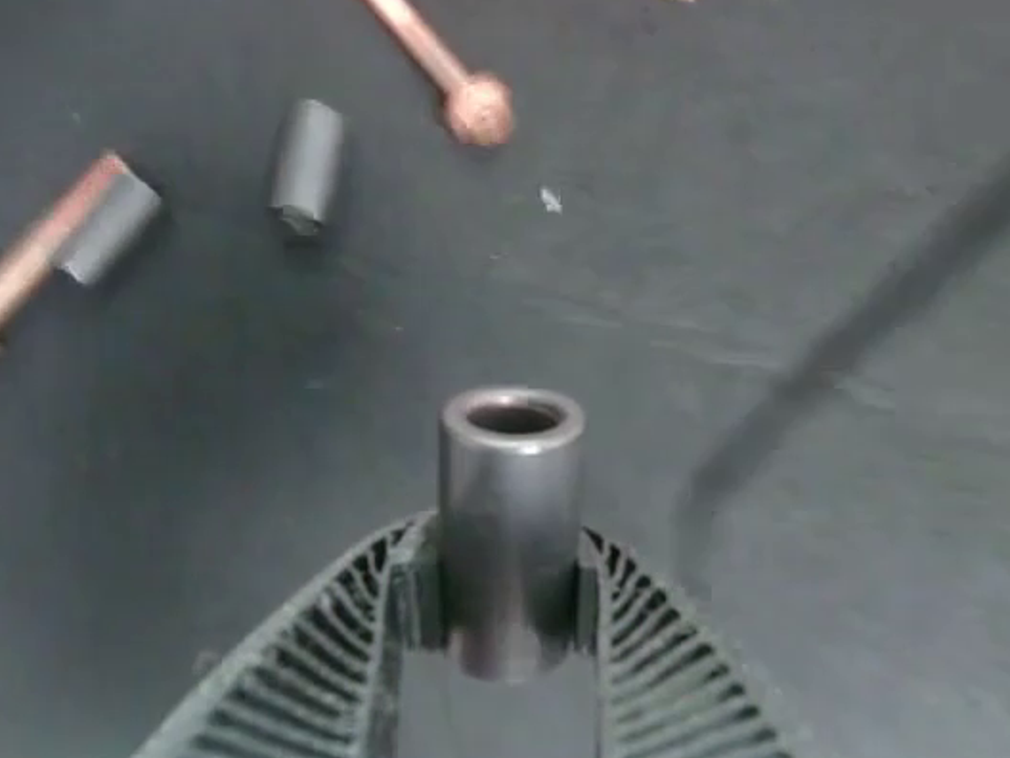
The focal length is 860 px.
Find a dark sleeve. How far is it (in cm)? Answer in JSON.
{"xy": [513, 466], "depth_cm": 10.8}
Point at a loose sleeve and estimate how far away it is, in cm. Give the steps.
Pixel: (308, 169)
Edges: (294, 233), (321, 102)
Apparent span = √((321 - 294)² + (233 - 102)²) = 134 px
Physical span ≈ 4.0 cm
Depth = focal length · physical span / apparent span = 860 · 4.0 / 134 = 25.7 cm
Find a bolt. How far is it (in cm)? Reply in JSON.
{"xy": [429, 52], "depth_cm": 26.9}
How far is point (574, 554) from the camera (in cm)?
12.1
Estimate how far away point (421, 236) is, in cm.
26.5
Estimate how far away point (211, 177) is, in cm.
27.1
